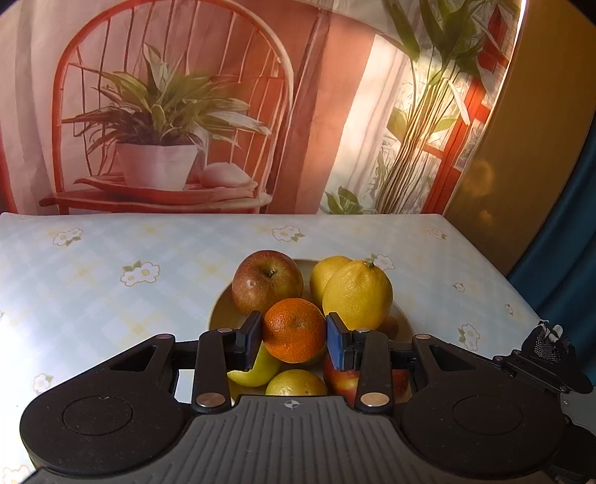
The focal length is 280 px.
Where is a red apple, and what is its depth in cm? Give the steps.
Position in the image: (266, 281)
Opposite edges: (232, 297), (296, 265)
Apparent size = sqrt((296 - 232)^2 + (297 - 265)^2) = 72 px
Real size ≈ 6.2 cm
Depth = focal length * real size / apparent size = 280 * 6.2 / 72 = 24.1 cm
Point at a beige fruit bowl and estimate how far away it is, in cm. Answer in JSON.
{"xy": [218, 311], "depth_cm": 22.9}
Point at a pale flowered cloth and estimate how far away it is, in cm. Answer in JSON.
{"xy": [112, 268], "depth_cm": 26.3}
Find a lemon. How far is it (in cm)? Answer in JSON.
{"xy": [358, 294], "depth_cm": 19.4}
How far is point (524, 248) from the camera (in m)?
0.634
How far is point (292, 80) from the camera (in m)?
0.378
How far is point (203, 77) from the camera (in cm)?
33.3
